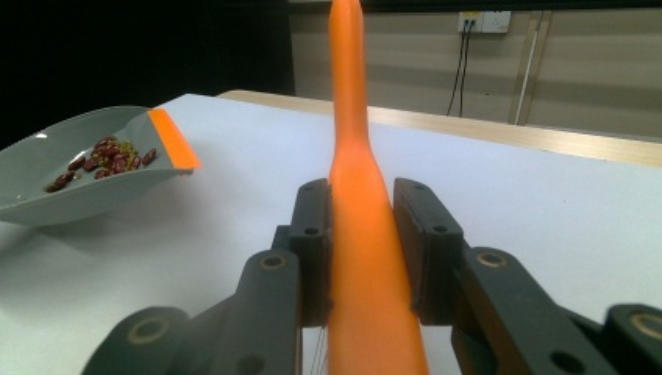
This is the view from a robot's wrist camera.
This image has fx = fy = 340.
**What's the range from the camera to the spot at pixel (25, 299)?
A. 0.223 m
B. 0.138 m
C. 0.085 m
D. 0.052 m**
A

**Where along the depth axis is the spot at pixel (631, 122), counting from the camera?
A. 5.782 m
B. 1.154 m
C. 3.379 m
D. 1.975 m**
B

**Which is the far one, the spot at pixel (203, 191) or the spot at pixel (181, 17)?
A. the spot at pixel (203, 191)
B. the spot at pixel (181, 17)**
B

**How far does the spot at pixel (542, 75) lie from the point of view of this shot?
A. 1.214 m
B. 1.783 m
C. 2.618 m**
A

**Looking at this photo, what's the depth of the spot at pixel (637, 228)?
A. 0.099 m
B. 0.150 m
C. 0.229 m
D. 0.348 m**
C

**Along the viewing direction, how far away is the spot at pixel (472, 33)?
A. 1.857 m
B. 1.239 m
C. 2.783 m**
B

